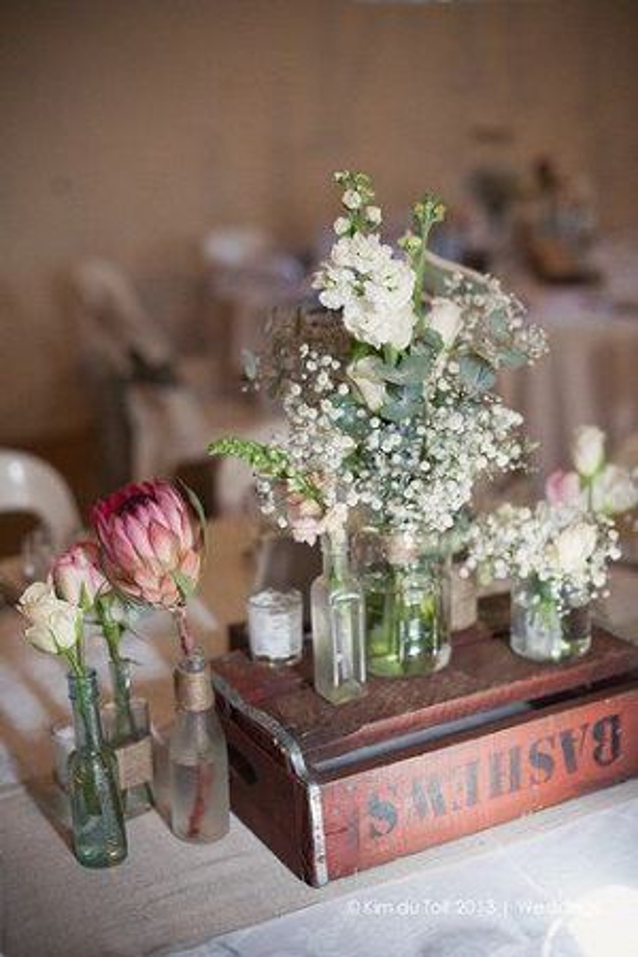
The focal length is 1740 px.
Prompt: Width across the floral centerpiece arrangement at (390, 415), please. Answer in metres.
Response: 0.28

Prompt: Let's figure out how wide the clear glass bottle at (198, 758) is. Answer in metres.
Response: 0.05

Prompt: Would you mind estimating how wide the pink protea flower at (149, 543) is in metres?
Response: 0.09

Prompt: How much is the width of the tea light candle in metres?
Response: 0.05

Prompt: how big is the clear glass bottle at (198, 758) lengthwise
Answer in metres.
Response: 0.18

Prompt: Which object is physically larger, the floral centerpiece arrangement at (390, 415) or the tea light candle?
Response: floral centerpiece arrangement

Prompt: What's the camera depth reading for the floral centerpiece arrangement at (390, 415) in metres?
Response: 1.60

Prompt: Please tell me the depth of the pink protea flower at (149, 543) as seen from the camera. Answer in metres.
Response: 1.50

